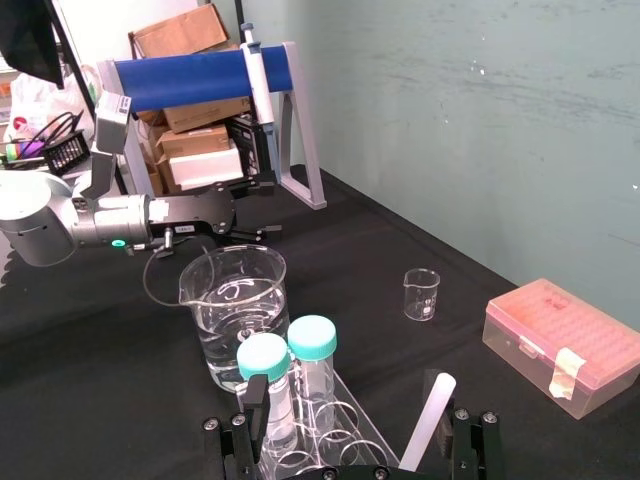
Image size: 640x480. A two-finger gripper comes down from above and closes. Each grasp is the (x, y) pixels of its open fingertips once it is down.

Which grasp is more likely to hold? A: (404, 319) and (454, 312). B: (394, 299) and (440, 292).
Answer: B

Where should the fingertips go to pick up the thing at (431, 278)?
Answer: [[394, 294], [446, 300]]

